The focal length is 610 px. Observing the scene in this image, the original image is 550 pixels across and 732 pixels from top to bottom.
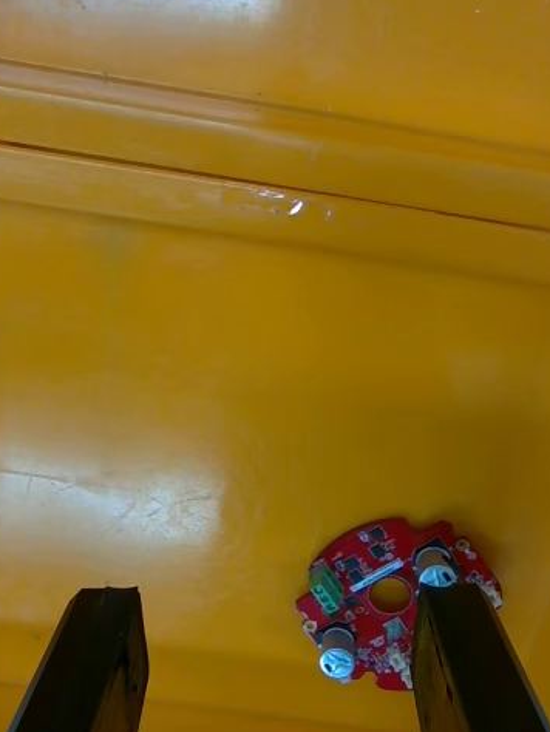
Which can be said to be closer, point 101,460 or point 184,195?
point 184,195

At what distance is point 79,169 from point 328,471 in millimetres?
169

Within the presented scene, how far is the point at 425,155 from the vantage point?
16.0cm

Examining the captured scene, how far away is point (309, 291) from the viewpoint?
0.791 ft

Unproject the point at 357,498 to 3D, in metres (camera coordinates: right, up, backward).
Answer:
(0.038, -0.059, -0.280)

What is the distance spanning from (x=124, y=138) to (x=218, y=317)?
98 millimetres

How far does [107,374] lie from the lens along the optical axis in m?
0.259

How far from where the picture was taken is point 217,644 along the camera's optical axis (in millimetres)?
320

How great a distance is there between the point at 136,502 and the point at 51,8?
8.12 inches

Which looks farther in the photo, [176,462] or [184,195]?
[176,462]

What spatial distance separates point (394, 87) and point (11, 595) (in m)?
0.294

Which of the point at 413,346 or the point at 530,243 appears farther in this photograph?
the point at 413,346

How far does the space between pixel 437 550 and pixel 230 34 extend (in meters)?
0.230

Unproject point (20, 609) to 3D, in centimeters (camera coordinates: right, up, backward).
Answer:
(-12.8, -12.2, -31.5)

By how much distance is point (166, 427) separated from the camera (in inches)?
10.57

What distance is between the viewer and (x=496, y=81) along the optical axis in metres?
0.208

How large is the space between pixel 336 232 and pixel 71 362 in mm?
141

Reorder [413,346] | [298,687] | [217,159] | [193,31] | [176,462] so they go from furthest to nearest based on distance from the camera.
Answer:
[298,687] > [176,462] > [413,346] > [193,31] > [217,159]

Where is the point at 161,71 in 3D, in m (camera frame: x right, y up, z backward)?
(-0.041, 0.107, -0.212)

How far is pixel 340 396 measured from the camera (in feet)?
0.852

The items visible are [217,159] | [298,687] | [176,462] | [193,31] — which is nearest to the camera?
[217,159]

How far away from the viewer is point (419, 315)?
24.4 centimetres

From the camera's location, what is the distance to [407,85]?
210 millimetres
